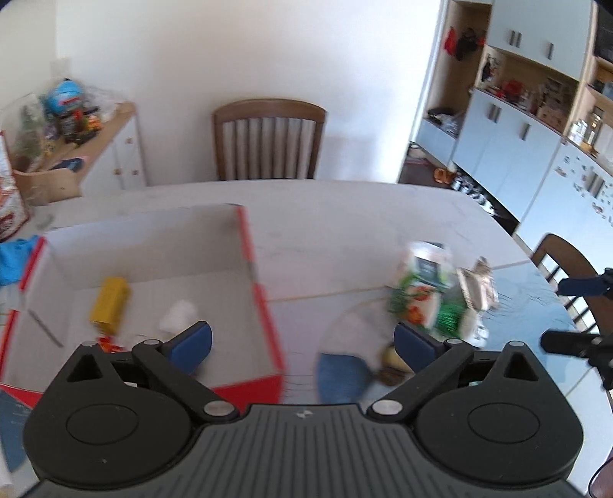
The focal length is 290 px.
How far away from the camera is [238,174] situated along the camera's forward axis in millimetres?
1176

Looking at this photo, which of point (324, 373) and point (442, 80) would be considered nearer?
point (324, 373)

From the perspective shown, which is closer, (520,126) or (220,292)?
(220,292)

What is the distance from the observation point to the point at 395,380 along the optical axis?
0.300 meters

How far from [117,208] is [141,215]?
0.251 m

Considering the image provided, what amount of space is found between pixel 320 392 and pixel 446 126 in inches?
116.49

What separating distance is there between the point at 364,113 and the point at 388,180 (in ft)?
1.444

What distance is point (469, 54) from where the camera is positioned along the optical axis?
6.910ft

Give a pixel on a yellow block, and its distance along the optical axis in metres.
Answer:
(109, 305), 0.290 metres

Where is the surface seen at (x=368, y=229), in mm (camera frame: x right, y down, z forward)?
(118, -46, 508)

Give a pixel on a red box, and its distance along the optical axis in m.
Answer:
(264, 307), 0.235 m

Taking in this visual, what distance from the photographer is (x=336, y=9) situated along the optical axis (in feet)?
2.703

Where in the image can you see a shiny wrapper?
[479, 287]

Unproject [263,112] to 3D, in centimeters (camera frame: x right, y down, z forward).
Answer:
(-15.5, -55.6, 101.3)

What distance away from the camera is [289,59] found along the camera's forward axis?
95.0 centimetres

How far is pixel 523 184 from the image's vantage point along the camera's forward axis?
170.2 centimetres

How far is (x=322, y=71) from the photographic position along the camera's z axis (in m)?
1.017

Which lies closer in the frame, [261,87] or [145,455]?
[145,455]

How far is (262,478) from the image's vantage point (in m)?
0.039

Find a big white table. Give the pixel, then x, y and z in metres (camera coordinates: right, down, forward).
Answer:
[345,215], at (0.078, -0.075, 0.532)

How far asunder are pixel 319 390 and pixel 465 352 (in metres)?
0.239
